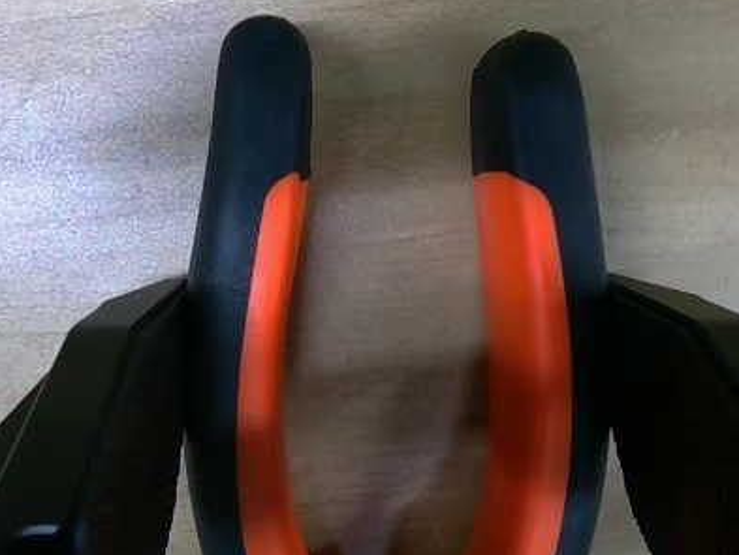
A string stretched from the surface at 418,409 to the pliers seen at 525,345 would measure 0.025 m.
The distance between the lens and the pliers seen at 525,345 is 0.089 m.
The surface at 418,409 sits 0.108 m from the camera.
The surface at 529,277 sits 0.088 m from the camera.
Measured in 3D, the distance from the surface at 529,277 to the surface at 185,403 is 0.044 m.
